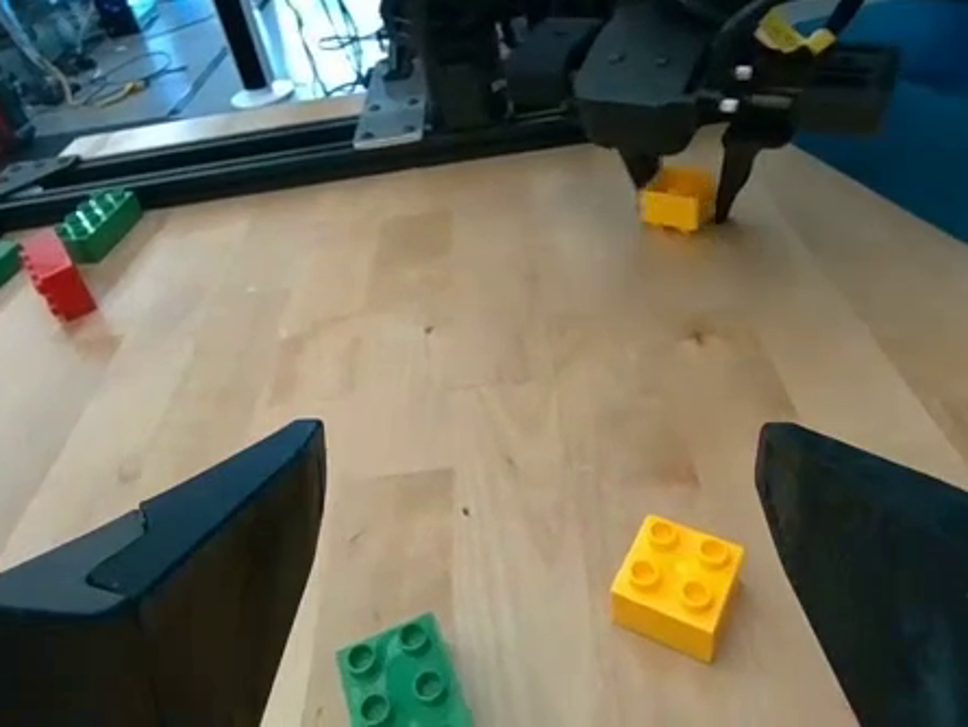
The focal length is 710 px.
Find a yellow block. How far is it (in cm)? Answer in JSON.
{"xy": [673, 582], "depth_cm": 21.3}
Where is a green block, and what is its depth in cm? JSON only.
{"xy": [403, 673], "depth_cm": 20.3}
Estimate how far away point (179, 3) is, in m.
4.94
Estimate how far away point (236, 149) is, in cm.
55.0
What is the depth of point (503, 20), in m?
0.48
